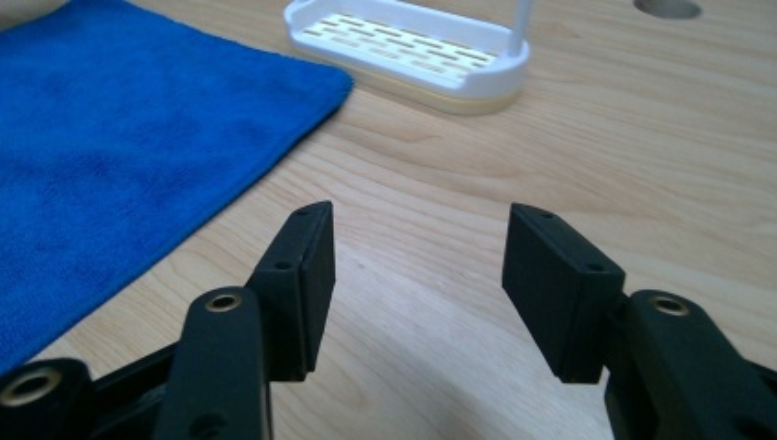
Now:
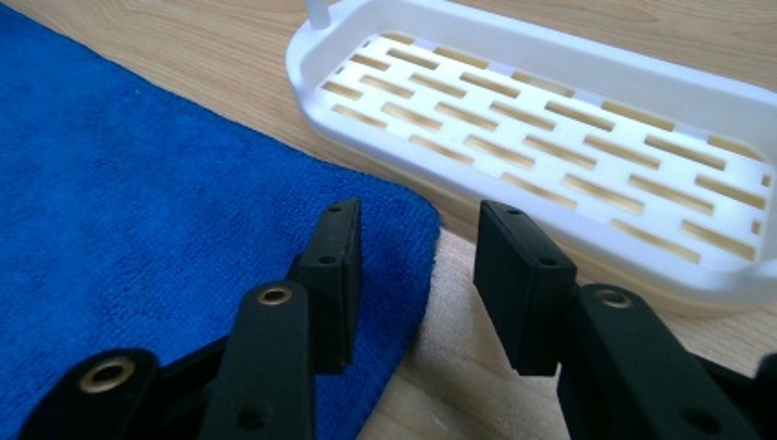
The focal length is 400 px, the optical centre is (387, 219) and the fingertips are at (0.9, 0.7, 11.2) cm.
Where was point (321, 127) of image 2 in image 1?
[298, 42]
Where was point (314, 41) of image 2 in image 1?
[299, 6]
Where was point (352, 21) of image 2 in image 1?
[320, 2]
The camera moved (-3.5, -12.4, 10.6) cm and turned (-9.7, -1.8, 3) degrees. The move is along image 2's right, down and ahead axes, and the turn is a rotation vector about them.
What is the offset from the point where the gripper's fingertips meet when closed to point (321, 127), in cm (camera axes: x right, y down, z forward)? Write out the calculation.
Same point in image 1: (298, 42)
Lens distortion: small
Corrected for the turn = (298, 42) rotated by (9.7, 1.8, -3) degrees = (291, -39)
Shift in y = -39 - 127 = -166 px
Pixels from centre = -39 - 219 = -258 px
Depth = (focal length × move down - pixels from centre × move ahead) / shift = (400 × (-12.4) - (-258) × 10.6) / (-166) = (-4960 - (-2734.8)) / (-166) = -2225.2 / (-166) = 13.4 cm
Right of the camera = (x - centre x) × depth / focal length = (321 - 387) × 13.4 / 400 = -2.2 cm
Down from the camera = (y - centre y) × depth / focal length = (127 - 219) × 13.4 / 400 = -3.1 cm
Offset = (right, down, depth) - fingertips = (-2.2, -3.1, 13.4) - (0.9, 0.7, 11.2) = (-3.1, -3.8, 2.2) cm
Would closing now pinch that exact spot? no
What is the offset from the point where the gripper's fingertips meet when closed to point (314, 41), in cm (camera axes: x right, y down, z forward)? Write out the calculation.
Same point in image 1: (299, 6)
Lens distortion: small
Corrected for the turn = (299, 6) rotated by (9.7, 1.8, -3) degrees = (289, -83)
Shift in y = -83 - 41 = -124 px
Pixels from centre = -83 - 219 = -302 px
Depth = (focal length × move down - pixels from centre × move ahead) / shift = (400 × (-12.4) - (-302) × 10.6) / (-124) = (-4960 - (-3201.2)) / (-124) = -1758.8 / (-124) = 14.2 cm
Right of the camera = (x - centre x) × depth / focal length = (314 - 387) × 14.2 / 400 = -2.6 cm
Down from the camera = (y - centre y) × depth / focal length = (41 - 219) × 14.2 / 400 = -6.3 cm
Offset = (right, down, depth) - fingertips = (-2.6, -6.3, 14.2) - (0.9, 0.7, 11.2) = (-3.5, -7.0, 3.0) cm
Would closing now pinch that exact spot? no
